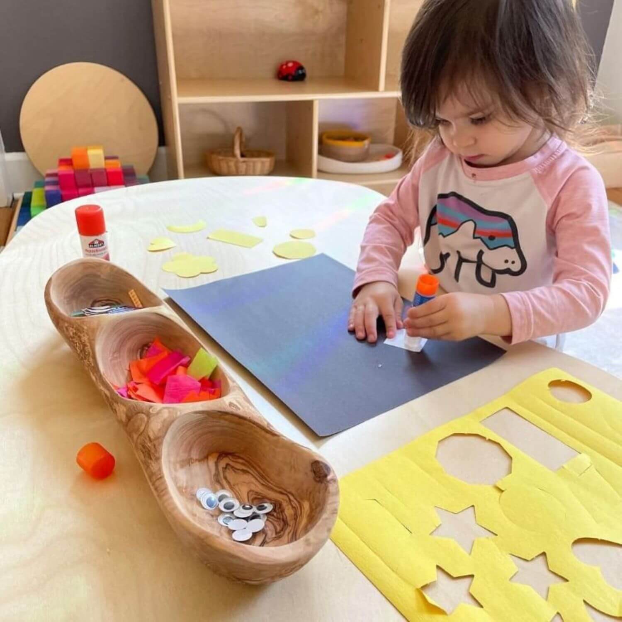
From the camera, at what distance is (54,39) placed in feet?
6.35

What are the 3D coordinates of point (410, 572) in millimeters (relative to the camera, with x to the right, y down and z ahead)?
(65, 171, 383)

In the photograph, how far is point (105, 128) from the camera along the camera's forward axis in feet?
6.84

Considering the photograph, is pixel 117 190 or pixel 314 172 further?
pixel 314 172

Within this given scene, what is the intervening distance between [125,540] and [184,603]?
2.7 inches

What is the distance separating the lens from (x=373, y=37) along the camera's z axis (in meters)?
1.96

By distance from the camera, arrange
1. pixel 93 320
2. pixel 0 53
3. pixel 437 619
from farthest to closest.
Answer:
pixel 0 53 > pixel 93 320 > pixel 437 619

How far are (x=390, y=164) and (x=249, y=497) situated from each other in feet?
6.33

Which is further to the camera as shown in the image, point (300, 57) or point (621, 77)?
point (621, 77)

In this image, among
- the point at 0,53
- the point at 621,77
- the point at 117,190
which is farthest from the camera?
the point at 621,77

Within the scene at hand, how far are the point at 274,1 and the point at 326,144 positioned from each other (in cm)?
51

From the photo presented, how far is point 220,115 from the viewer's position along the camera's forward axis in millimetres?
2188

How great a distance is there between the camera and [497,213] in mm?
796

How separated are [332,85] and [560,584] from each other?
1.94 metres

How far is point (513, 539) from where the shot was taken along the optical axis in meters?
0.41

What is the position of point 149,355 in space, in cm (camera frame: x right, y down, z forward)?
(-16, 4, 57)

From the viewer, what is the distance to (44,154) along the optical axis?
6.79 feet

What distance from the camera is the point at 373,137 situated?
2.43 meters

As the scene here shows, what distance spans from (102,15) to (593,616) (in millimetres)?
2144

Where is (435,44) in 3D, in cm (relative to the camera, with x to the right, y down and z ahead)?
(14, -30, 66)

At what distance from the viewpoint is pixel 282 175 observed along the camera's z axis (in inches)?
84.8

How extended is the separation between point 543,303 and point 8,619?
57 cm

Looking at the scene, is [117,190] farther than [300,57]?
No
